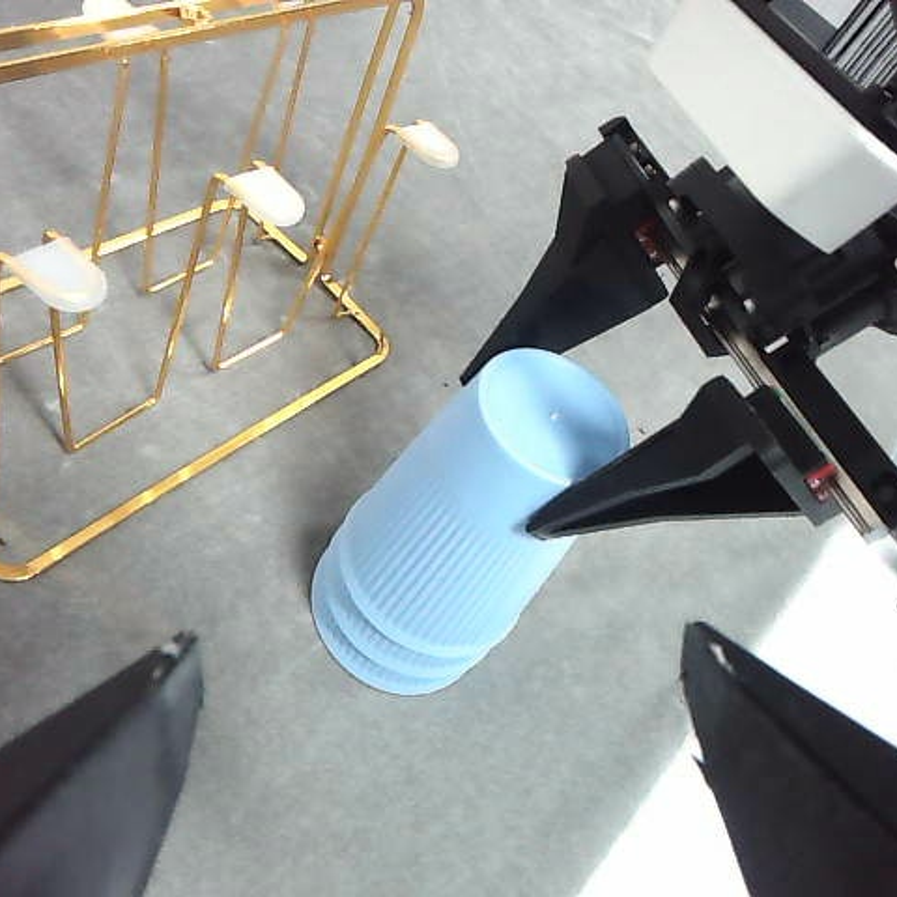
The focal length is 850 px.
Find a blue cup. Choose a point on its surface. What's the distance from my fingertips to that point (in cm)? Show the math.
Where the fingertips would meet: at (450, 653), depth ≈ 12.3 cm
Blue cup: at (432, 569), depth ≈ 30.0 cm
Forward = object depth - fingertip depth = 30.0 - 12.3 = 17.7 cm
Right of the fingertips ≈ -0.5 cm
Down from the fingertips ≈ 1.3 cm
Straight-line distance = √(forward² + right² + down²) = √(17.7² + (-0.5)² + 1.3²) = 17.8 cm
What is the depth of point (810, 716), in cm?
9.2
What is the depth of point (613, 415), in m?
0.282
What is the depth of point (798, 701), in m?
0.096
